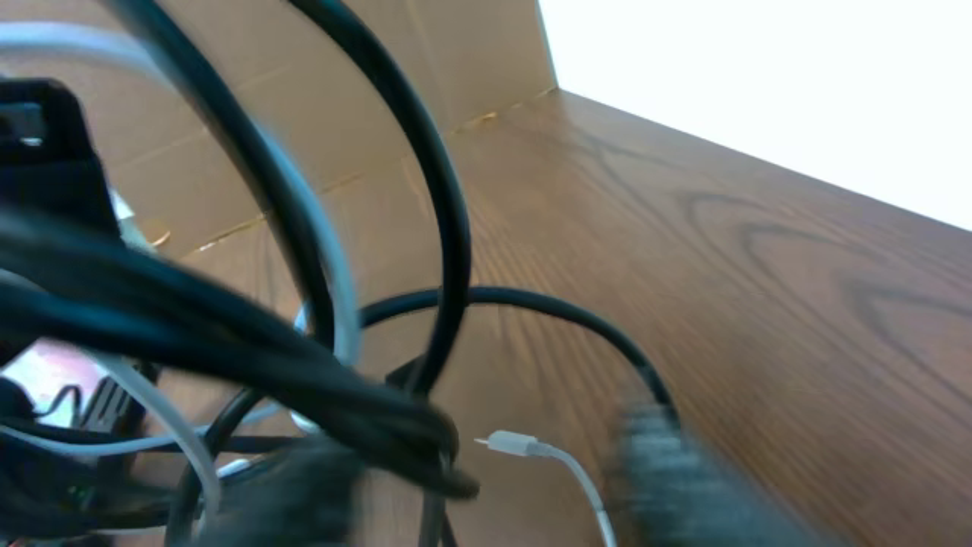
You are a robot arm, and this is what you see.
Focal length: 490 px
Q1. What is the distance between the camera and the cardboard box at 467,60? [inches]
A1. 35.0 inches

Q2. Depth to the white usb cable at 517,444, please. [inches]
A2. 13.9 inches

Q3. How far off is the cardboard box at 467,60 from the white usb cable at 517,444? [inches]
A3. 29.1 inches

